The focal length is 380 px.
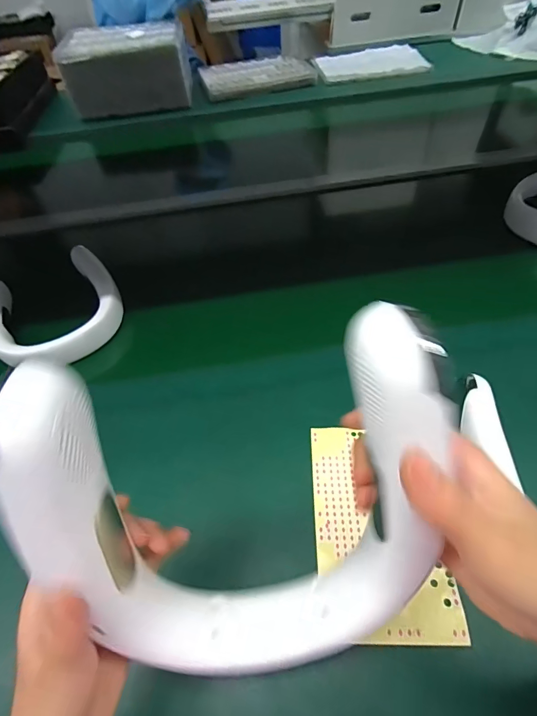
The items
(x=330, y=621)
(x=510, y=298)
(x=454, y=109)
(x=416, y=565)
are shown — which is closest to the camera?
(x=416, y=565)

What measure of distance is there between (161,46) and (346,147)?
790mm

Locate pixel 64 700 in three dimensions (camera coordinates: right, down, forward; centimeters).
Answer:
(-9.7, 16.3, 17.9)

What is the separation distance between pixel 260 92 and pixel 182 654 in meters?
1.324

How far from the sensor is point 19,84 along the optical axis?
1130 millimetres

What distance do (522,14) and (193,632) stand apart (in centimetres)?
174.8

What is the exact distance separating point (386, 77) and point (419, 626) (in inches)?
53.39

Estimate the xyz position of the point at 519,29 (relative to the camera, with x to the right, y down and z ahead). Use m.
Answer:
(0.769, -1.007, 1.155)

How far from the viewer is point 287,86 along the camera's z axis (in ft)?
3.692

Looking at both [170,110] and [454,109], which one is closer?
[170,110]

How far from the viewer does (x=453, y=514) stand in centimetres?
14.5

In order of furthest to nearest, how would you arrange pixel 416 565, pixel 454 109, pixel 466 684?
1. pixel 454 109
2. pixel 466 684
3. pixel 416 565

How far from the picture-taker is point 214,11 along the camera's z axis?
128.8cm

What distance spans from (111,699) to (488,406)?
0.367 m

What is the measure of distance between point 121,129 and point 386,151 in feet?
3.345

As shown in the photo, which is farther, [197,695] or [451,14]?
[451,14]

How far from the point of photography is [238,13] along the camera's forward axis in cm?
129.9

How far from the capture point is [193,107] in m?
1.082

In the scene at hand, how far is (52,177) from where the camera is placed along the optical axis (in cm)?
139.1

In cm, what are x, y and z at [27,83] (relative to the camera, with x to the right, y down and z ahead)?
(-74.5, -84.6, 116.1)

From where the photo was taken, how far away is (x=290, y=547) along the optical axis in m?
0.344

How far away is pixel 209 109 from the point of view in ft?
3.604

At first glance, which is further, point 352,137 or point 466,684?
point 352,137
